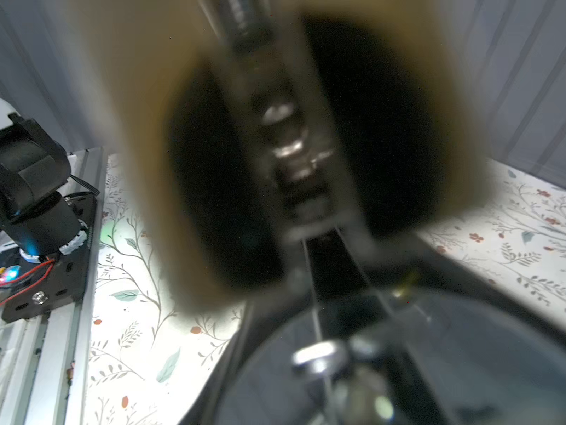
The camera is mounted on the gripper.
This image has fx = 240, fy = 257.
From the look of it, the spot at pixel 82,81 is 471 millimeters from the camera.
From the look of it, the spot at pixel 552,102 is 424 millimeters from the camera.
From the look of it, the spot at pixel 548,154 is 450 millimeters from the camera.
